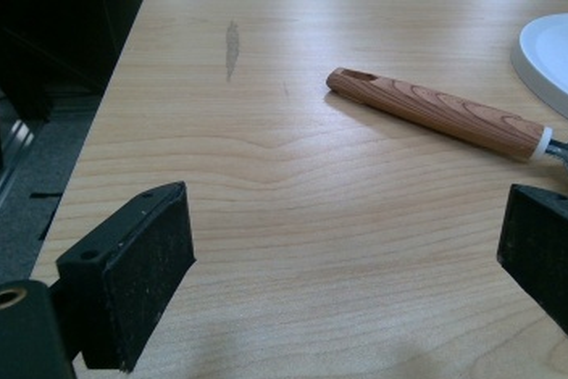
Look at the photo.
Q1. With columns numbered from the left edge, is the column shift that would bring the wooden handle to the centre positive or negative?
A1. Negative.

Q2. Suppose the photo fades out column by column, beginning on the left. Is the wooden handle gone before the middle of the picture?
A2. No.

